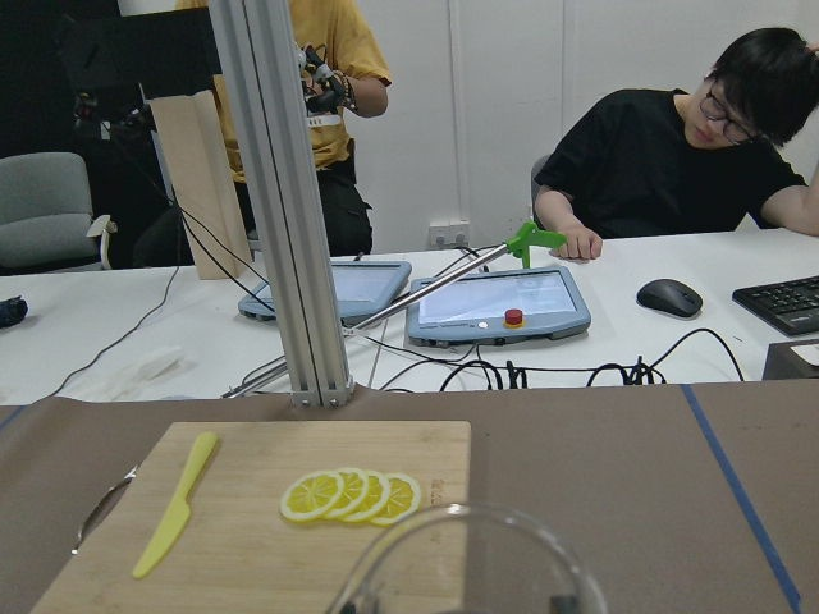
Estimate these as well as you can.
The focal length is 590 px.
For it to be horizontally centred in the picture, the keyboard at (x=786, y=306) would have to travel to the left.
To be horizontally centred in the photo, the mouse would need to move left.
